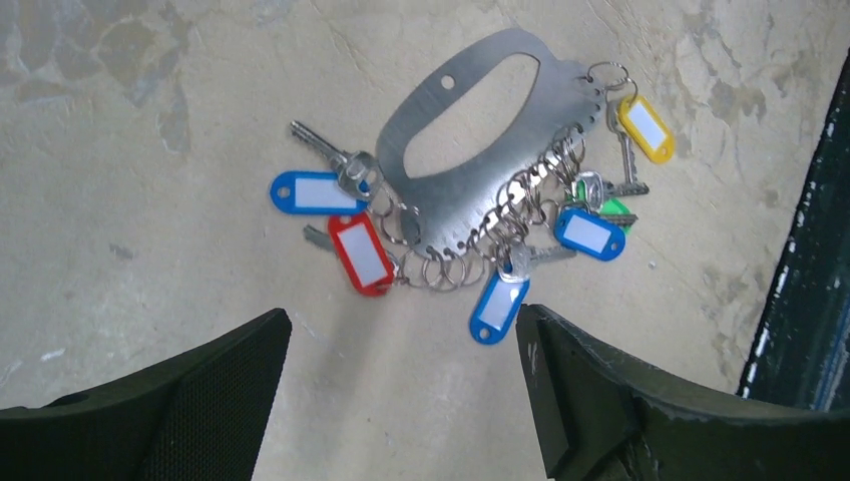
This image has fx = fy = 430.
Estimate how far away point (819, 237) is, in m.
0.300
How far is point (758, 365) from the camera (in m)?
0.288
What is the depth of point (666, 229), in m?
0.272
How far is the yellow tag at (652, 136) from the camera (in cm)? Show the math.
Physical size ≈ 4.8 cm
Endpoints: (625, 100), (669, 159)
Apparent size = √((669 - 625)² + (159 - 100)²) = 74 px
Depth = focal length · physical size / apparent size = 430 · 4.8 / 74 = 27.9 cm
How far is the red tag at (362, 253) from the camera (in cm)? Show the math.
Physical size ≈ 4.5 cm
Endpoints: (344, 217), (382, 294)
Apparent size = √((382 - 344)² + (294 - 217)²) = 86 px
Depth = focal length · physical size / apparent size = 430 · 4.5 / 86 = 22.5 cm
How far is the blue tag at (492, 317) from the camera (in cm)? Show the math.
Physical size ≈ 3.8 cm
Endpoints: (480, 343), (509, 282)
Apparent size = √((509 - 480)² + (343 - 282)²) = 68 px
Depth = focal length · physical size / apparent size = 430 · 3.8 / 68 = 24.0 cm
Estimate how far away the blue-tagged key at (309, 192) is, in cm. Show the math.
Physical size ≈ 3.8 cm
Endpoints: (270, 191), (347, 194)
Apparent size = √((347 - 270)² + (194 - 191)²) = 77 px
Depth = focal length · physical size / apparent size = 430 · 3.8 / 77 = 21.2 cm
